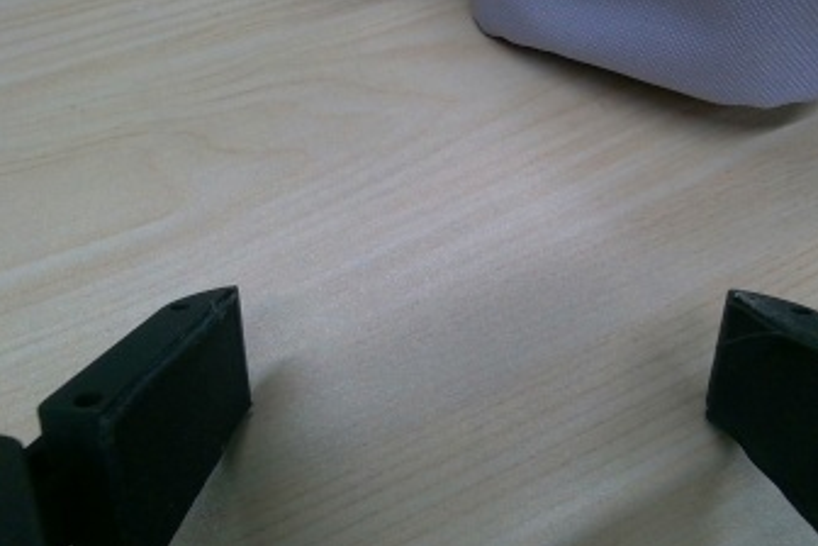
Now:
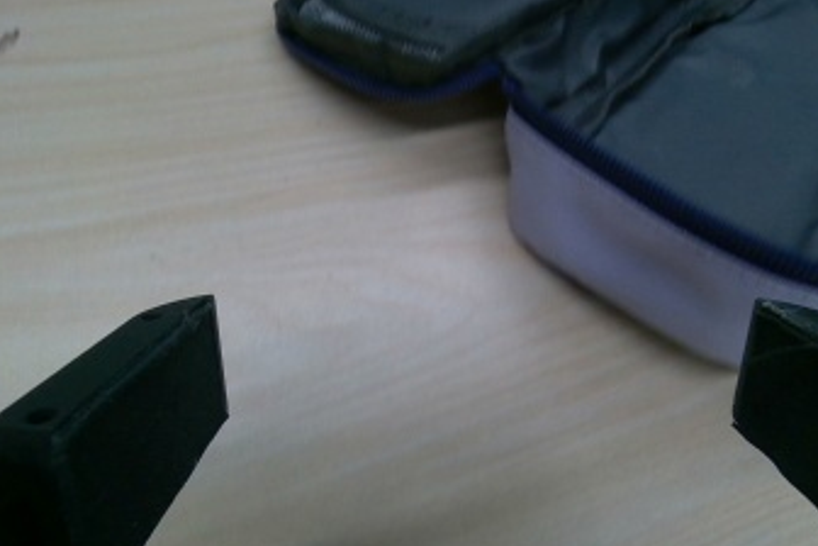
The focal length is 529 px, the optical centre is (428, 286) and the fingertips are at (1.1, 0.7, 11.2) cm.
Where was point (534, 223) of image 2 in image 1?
[504, 7]
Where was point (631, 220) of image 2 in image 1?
out of view
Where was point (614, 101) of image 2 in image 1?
out of view
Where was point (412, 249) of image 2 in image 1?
[366, 61]
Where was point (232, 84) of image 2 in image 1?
out of view
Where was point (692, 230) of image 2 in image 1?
out of view
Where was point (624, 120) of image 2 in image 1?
out of view
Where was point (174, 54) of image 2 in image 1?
out of view
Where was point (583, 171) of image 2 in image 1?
out of view
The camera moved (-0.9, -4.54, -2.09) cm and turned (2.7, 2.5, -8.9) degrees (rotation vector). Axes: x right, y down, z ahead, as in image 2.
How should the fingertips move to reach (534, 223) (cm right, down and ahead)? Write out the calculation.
Same point in image 1: (504, 7)
Lens distortion: small
Without the rotation = (504, 7) rotated by (-2.7, -2.5, 8.9) degrees = (518, 53)
Disparity in y = 53 - 223 = -170 px
Pixels from centre = 53 - 286 = -233 px
Depth = (focal length · move down - pixels from centre · move ahead) / disparity = (529 · (-4.54) - (-233) · (-2.09)) / (-170) = (-2401.66 - 486.97) / (-170) = -2888.63 / (-170) = 17.0 cm
Right of the camera = (x - centre x) · depth / focal length = (534 - 428) · 17.0 / 529 = 3.4 cm
Down from the camera = (y - centre y) · depth / focal length = (223 - 286) · 17.0 / 529 = -2.0 cm
Offset = (right, down, depth) - fingertips = (3.4, -2.0, 17.0) - (1.1, 0.7, 11.2) = (2.3, -2.7, 5.8) cm
Between the fingers? no
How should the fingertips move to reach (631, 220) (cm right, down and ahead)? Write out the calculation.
Same point in image 1: out of view, so can't triangulate
Depth by eye ≈ 13.5 cm
Right of the camera = (x - centre x) · depth / focal length = (631 - 428) · 13.5 / 529 = 5.2 cm
Down from the camera = (y - centre y) · depth / focal length = (220 - 286) · 13.5 / 529 = -1.7 cm
Offset = (right, down, depth) - fingertips = (5.2, -1.7, 13.5) - (1.1, 0.7, 11.2) = (4.1, -2.4, 2.3) cm
Between the fingers? no
